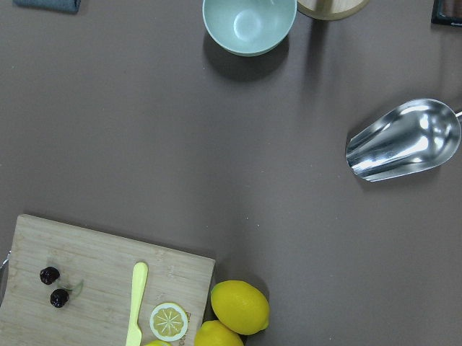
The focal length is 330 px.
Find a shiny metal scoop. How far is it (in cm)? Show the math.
Position in the image: (414, 138)
Edge pixels: (397, 107), (413, 172)
Apparent span = sqrt((413 - 397)^2 + (172 - 107)^2) = 67 px
Actual span ≈ 9.6 cm
Depth = focal length * actual span / apparent span = 330 * 9.6 / 67 = 47.3 cm
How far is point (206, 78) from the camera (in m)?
0.534
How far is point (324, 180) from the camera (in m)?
0.508
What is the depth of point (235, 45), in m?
0.519
